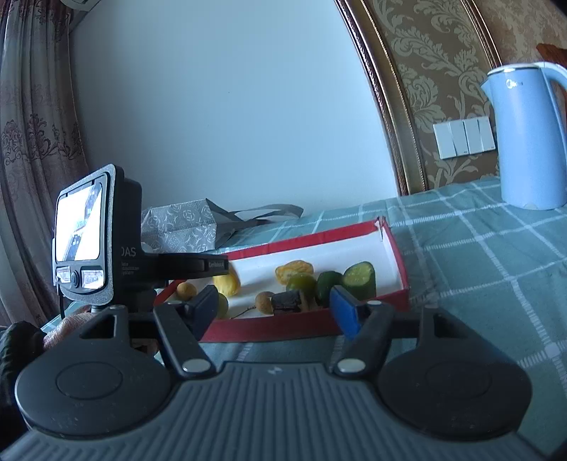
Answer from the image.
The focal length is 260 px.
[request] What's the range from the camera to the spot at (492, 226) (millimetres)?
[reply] Approx. 279 millimetres
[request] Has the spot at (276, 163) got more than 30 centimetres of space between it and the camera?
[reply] Yep
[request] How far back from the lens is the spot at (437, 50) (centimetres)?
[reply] Approx. 45.8 centimetres
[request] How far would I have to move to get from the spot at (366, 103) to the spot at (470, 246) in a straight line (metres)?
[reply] Approx. 0.520 metres
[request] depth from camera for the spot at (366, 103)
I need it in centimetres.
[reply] Approx. 63.7 centimetres
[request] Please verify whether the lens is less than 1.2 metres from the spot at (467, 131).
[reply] Yep
